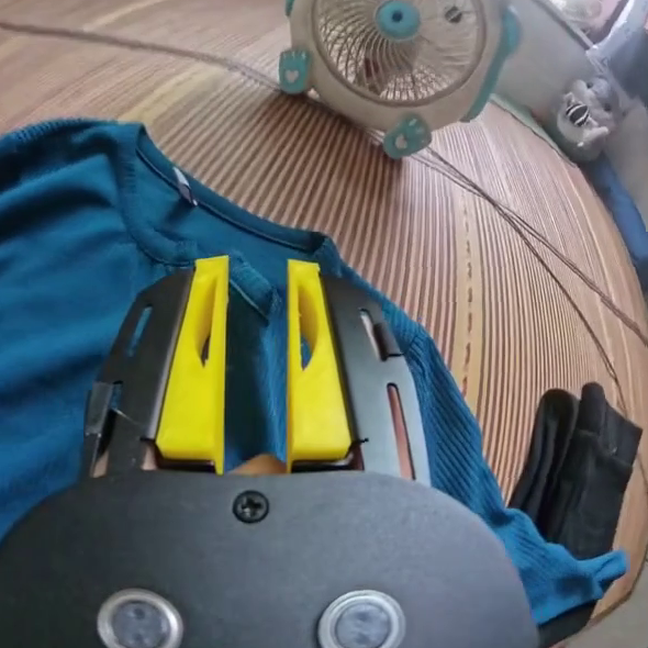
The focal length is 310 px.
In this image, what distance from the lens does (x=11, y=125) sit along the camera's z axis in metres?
0.161

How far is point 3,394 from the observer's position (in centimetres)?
12.1

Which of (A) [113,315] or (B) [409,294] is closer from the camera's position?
(A) [113,315]

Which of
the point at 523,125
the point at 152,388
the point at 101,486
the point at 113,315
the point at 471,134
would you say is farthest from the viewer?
the point at 523,125

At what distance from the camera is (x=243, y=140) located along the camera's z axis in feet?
0.879

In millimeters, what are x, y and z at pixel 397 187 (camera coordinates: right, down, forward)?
(90, -154, 336)

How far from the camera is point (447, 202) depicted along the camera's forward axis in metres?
0.363

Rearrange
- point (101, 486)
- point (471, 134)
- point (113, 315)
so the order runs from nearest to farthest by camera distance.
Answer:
point (101, 486), point (113, 315), point (471, 134)

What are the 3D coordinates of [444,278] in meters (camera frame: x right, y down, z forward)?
(0.124, -0.043, 0.307)

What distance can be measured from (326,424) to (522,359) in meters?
0.325

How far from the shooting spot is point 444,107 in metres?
0.291

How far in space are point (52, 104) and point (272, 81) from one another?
0.281 metres

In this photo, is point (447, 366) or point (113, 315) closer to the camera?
point (113, 315)

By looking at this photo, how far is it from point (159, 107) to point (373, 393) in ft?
1.127

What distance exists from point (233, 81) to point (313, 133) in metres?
0.128

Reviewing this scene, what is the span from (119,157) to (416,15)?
1.103 ft

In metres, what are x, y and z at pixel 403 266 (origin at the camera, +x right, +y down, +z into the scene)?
(0.077, -0.053, 0.291)

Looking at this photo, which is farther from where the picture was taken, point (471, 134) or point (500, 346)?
point (471, 134)

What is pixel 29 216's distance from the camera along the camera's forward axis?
0.145 metres

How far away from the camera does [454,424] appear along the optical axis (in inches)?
9.14

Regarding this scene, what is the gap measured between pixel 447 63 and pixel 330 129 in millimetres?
164

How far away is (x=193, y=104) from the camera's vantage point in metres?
0.258

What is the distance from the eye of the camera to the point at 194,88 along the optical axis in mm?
268
